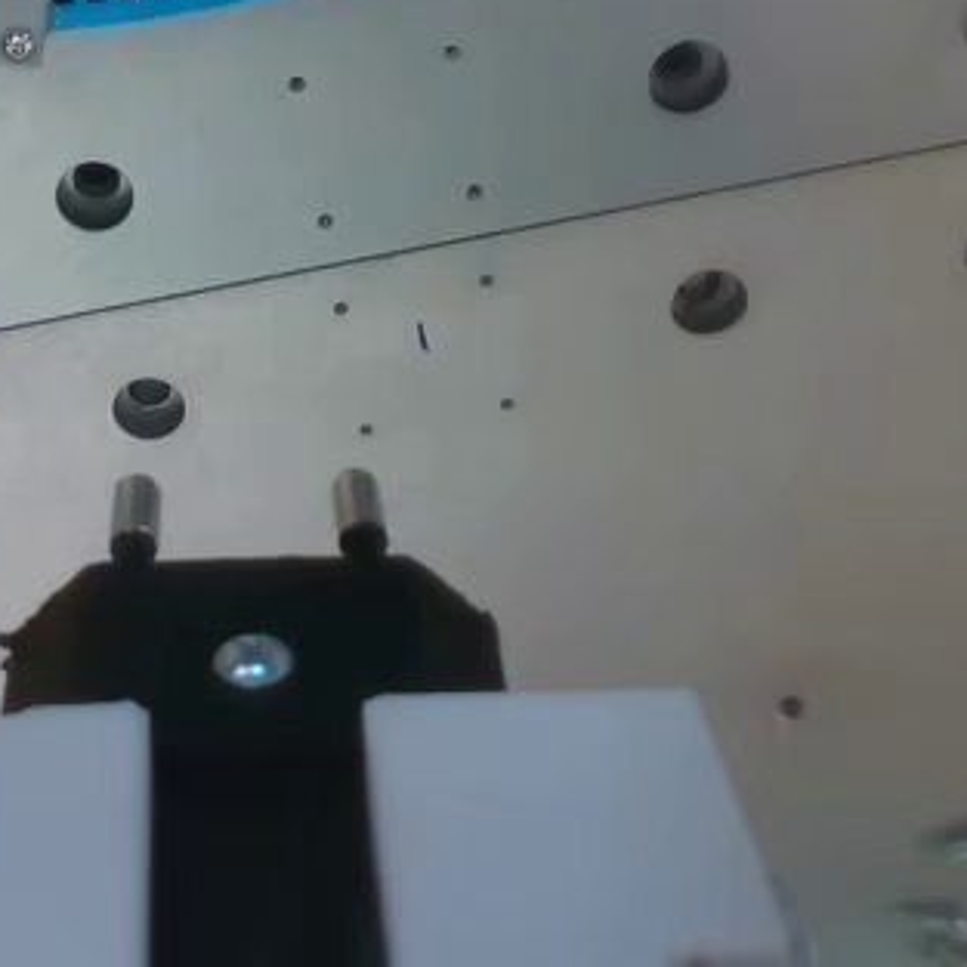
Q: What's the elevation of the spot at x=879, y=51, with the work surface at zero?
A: 0 millimeters
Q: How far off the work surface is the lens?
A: 403 millimeters
